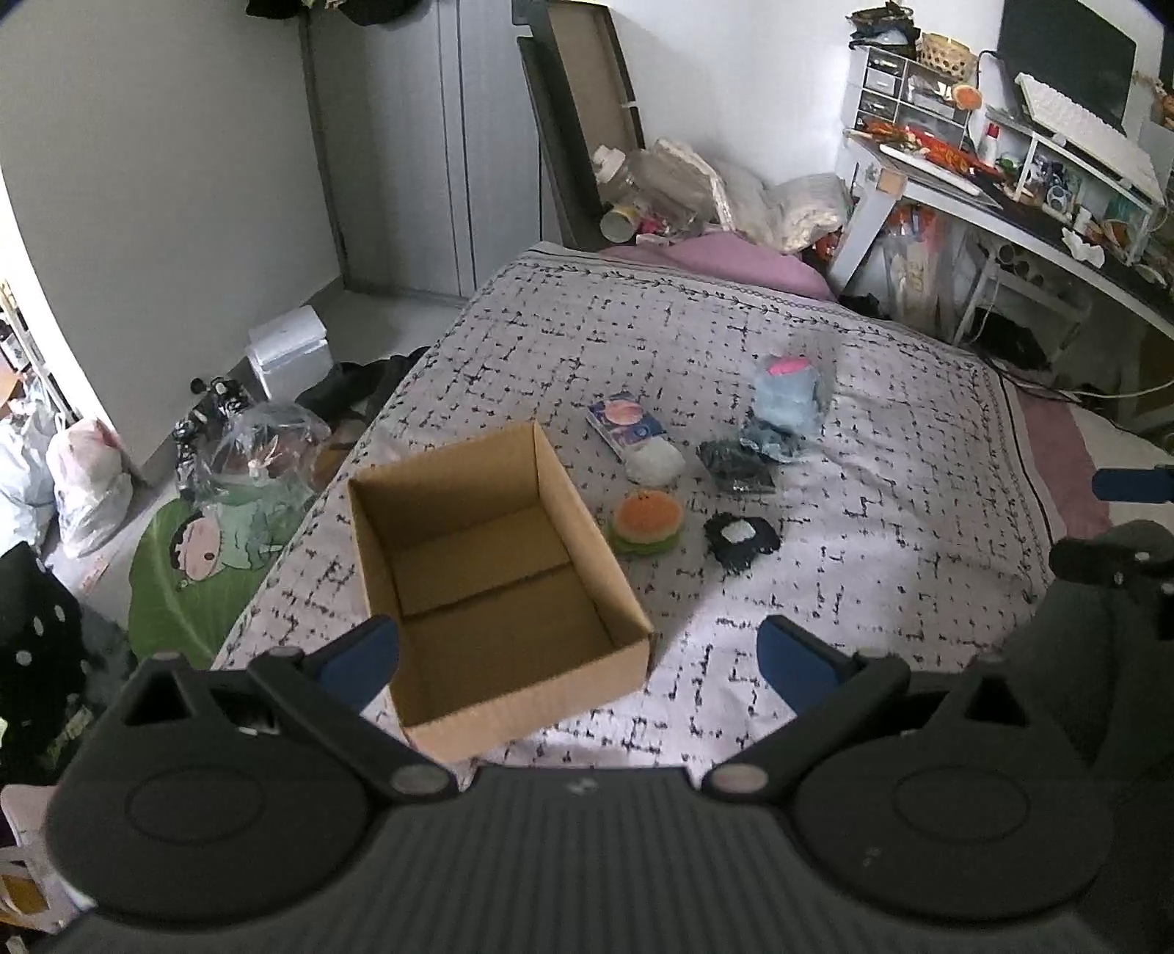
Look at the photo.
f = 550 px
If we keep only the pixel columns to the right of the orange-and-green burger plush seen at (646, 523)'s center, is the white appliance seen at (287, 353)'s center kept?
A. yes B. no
B
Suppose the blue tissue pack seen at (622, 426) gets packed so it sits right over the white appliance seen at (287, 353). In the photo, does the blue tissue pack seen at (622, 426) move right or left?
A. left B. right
A
